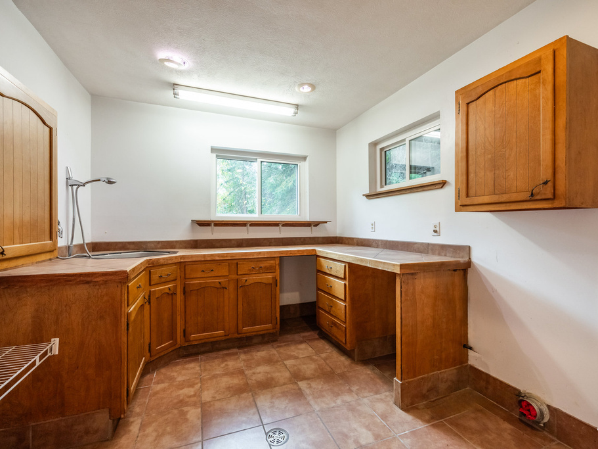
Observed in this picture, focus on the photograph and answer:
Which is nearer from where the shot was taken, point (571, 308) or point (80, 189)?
point (571, 308)

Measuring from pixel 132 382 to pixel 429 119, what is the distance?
2951 mm

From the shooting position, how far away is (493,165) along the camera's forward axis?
1.52m

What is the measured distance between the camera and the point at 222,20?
1.66 metres

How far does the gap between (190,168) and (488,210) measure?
2709 mm

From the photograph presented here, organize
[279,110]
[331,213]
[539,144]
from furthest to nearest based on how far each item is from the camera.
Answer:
[331,213], [279,110], [539,144]

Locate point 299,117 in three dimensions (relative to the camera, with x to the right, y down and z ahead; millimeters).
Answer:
(0, -1260, 3158)

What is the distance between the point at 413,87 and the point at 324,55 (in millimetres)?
902

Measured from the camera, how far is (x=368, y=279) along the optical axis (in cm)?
234

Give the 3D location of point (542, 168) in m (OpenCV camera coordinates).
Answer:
(1.14, -0.26, 1.30)

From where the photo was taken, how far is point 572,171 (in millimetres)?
1254

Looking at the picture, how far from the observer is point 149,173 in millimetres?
2764

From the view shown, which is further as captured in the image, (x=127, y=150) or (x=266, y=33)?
(x=127, y=150)

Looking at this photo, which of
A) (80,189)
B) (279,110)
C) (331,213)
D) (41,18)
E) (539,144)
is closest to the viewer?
(539,144)

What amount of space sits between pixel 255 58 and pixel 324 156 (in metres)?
1.72

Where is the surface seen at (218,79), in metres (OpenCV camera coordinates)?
(-0.71, -1.26, 2.31)

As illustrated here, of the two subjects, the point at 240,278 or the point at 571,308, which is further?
the point at 240,278

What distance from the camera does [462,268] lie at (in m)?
1.91

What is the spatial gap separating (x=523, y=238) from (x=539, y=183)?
18.5 inches

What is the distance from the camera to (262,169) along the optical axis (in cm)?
333

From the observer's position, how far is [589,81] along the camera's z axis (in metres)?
1.31

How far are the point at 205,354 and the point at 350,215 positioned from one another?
2.17 m

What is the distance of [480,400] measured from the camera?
1797 millimetres
